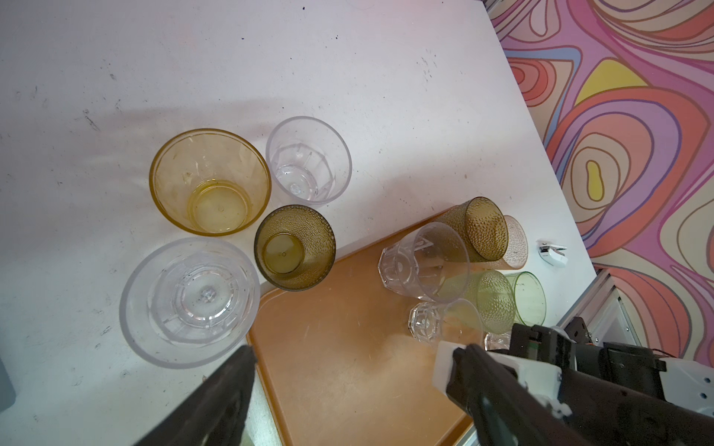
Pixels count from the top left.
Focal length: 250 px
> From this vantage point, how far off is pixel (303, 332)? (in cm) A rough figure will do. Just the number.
28
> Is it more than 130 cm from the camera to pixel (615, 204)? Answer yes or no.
No
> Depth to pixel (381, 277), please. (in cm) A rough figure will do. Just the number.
34
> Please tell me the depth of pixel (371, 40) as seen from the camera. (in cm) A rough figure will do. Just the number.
43
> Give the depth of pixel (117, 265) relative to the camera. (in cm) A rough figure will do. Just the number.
23
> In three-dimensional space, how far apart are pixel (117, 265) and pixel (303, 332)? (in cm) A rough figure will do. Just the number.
18
